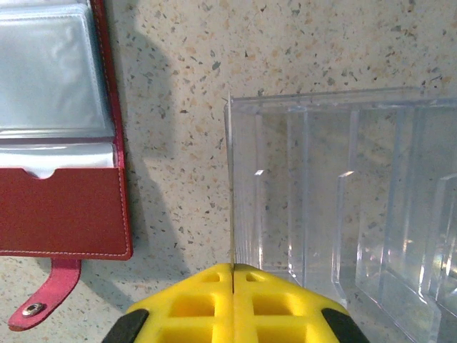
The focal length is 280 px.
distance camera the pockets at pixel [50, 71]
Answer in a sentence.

From the viewpoint of this photo, the pockets at pixel [50, 71] are 140 mm away.

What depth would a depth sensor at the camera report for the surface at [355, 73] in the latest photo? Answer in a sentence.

The estimated depth of the surface at [355, 73] in the latest photo from the camera is 136 mm.

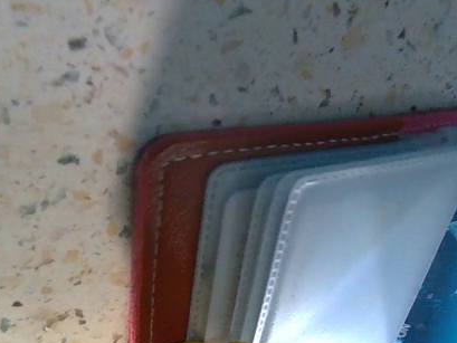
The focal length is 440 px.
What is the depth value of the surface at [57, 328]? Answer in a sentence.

The estimated depth of the surface at [57, 328] from the camera is 73 mm.

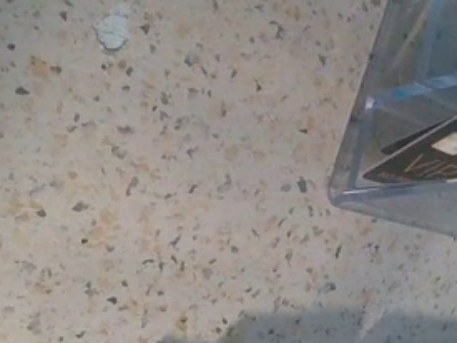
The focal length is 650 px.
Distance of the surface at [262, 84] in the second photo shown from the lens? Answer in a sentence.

From where the picture was taken, the surface at [262, 84] in the second photo shown is about 74 mm away.

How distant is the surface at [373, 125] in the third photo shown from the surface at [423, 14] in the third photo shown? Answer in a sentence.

The distance of the surface at [423, 14] in the third photo shown from the surface at [373, 125] in the third photo shown is about 40 mm.

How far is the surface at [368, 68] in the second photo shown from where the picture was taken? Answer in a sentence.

The range from the camera to the surface at [368, 68] in the second photo shown is 87 mm.

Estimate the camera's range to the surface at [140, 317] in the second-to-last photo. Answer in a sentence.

The camera is separated from the surface at [140, 317] in the second-to-last photo by 78 mm.

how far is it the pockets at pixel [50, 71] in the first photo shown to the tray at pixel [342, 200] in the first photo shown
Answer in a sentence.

The tray at pixel [342, 200] in the first photo shown lies at a distance from the pockets at pixel [50, 71] in the first photo shown of about 168 mm.

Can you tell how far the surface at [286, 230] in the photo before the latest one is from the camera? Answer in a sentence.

The distance between the lens and the surface at [286, 230] in the photo before the latest one is 80 mm.

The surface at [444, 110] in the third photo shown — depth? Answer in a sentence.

The range from the camera to the surface at [444, 110] in the third photo shown is 174 mm.

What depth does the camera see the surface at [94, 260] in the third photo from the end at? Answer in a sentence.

The surface at [94, 260] in the third photo from the end is at a depth of 189 mm.

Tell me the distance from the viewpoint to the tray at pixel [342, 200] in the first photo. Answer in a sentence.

The camera's distance to the tray at pixel [342, 200] in the first photo comes out to 155 mm.

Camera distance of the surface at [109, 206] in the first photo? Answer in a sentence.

The depth of the surface at [109, 206] in the first photo is 166 mm.

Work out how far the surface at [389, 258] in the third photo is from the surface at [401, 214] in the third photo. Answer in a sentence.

The actual distance between the surface at [389, 258] in the third photo and the surface at [401, 214] in the third photo is close to 24 mm.

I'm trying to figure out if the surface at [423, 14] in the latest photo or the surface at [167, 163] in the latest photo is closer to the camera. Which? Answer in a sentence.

For the surface at [423, 14] in the latest photo versus the surface at [167, 163] in the latest photo, closer to the camera is the surface at [167, 163] in the latest photo.

